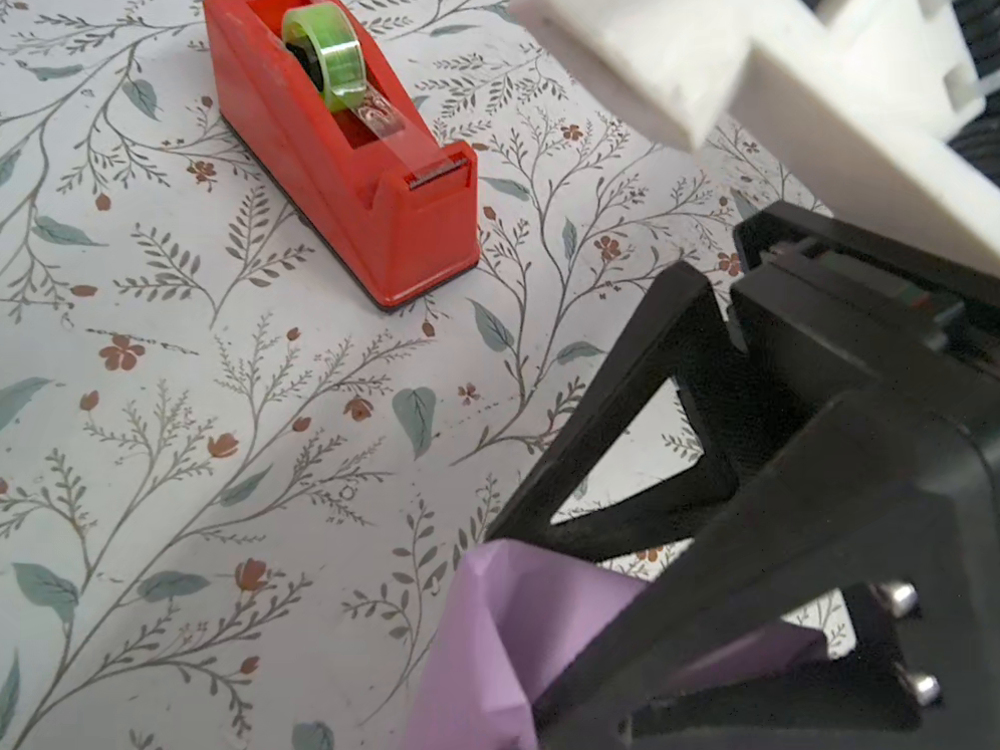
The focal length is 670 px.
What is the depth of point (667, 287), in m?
0.158
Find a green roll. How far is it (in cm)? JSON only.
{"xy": [320, 36], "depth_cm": 29.6}
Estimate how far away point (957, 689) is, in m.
0.106
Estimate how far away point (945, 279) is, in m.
0.111
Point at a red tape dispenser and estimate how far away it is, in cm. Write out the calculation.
Pixel: (313, 98)
Edges: (277, 181), (399, 81)
Size in pixels = √((399 - 277)² + (181 - 81)²) = 158 px
True size ≈ 7.5 cm
Depth = focal length · true size / size in pixels = 670 · 7.5 / 158 = 31.8 cm
